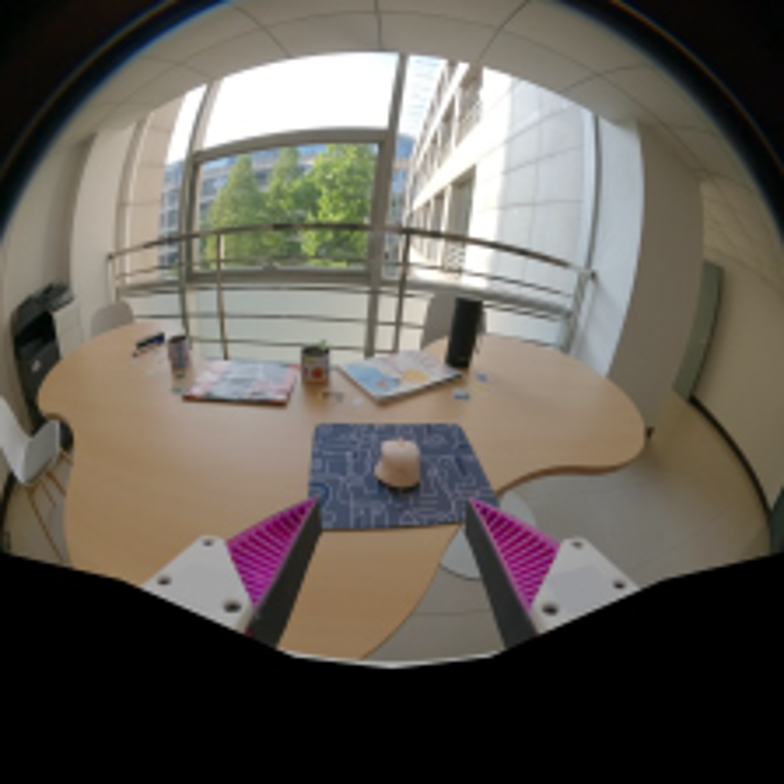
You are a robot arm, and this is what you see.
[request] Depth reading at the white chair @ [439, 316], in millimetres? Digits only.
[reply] 1563
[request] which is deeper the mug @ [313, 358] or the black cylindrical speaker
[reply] black cylindrical speaker
